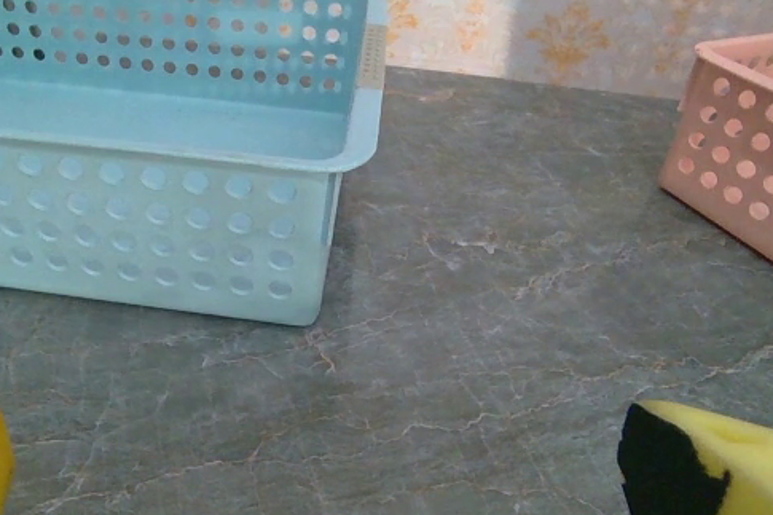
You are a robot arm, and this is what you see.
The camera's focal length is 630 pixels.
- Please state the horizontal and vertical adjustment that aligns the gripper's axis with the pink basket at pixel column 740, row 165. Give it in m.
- The in-plane displacement from the gripper axis to the pink basket at pixel column 740, row 165 amounts to 0.214m right and 0.045m down.
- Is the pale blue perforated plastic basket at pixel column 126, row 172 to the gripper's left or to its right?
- Left, I think.
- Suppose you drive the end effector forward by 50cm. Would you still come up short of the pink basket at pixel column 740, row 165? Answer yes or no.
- No.
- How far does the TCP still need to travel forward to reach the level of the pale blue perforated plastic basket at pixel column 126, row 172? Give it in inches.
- Approx. 5.0in.
